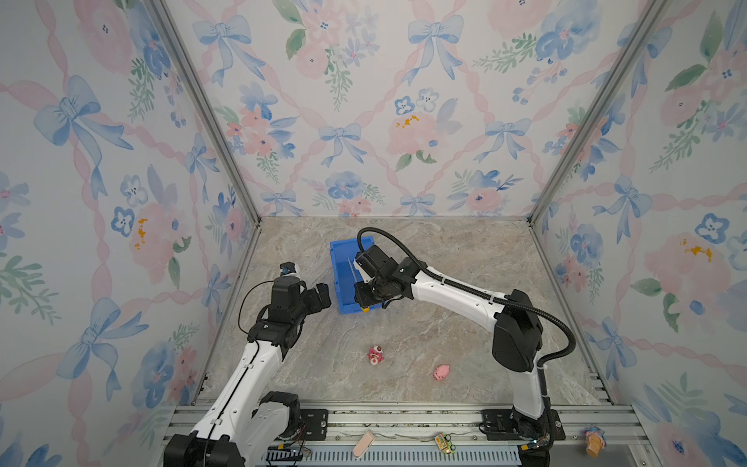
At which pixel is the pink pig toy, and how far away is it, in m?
(441, 372), 0.823 m
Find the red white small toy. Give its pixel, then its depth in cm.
(375, 355), 82.9 cm
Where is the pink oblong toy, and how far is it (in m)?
(367, 441), 0.711 m
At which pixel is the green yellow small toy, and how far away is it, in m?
(442, 439), 0.712 m
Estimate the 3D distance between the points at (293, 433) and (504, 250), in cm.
92.3
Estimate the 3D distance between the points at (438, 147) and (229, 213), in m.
0.79
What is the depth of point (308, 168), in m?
1.07
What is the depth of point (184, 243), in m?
0.80
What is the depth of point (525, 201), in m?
1.20
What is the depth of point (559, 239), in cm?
109.1
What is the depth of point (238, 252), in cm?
114.2
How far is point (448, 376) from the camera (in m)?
0.83
